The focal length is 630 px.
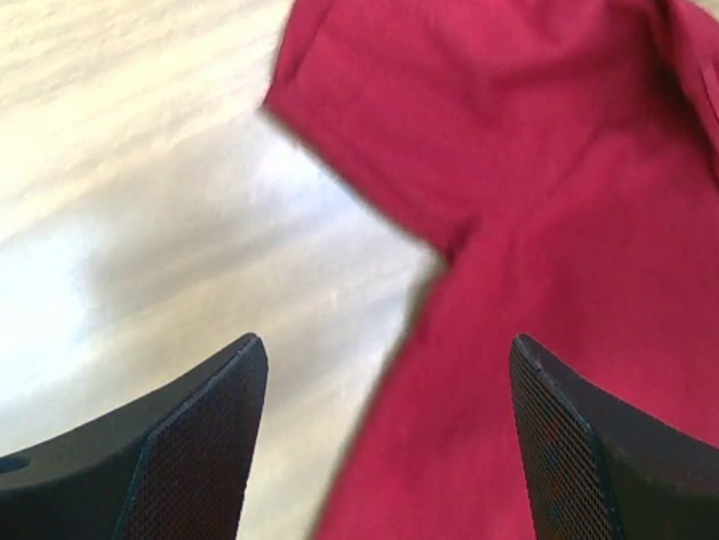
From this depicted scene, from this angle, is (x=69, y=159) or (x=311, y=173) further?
(x=311, y=173)

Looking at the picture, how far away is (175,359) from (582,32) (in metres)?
0.206

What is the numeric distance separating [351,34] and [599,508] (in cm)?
20.2

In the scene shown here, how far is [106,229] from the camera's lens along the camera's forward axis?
0.721 ft

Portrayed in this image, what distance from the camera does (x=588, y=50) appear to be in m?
0.256

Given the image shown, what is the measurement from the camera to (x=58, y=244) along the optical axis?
0.708 ft

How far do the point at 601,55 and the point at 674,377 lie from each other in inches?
5.44

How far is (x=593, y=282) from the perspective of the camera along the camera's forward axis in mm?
263

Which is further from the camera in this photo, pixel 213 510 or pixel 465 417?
pixel 465 417

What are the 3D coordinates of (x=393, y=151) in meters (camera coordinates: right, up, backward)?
(0.013, 0.046, -0.244)

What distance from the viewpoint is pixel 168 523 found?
0.303 feet

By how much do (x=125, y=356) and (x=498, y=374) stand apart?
0.480ft

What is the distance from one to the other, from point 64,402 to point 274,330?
0.074 metres

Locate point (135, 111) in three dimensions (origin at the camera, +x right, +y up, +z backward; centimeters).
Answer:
(-7.6, 5.4, -22.1)

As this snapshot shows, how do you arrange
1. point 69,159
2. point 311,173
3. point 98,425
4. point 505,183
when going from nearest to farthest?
point 98,425 < point 69,159 < point 311,173 < point 505,183

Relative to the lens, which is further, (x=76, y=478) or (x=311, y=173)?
(x=311, y=173)

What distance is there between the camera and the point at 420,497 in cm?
25.6

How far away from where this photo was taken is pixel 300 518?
9.60 inches

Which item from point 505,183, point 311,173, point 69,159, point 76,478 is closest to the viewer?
point 76,478

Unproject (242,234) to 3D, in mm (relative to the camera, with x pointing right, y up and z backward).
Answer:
(-42, 13, -233)

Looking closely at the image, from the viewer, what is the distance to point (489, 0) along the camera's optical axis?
254mm

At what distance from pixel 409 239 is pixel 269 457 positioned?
0.099m

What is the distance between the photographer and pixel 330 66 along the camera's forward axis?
0.770ft
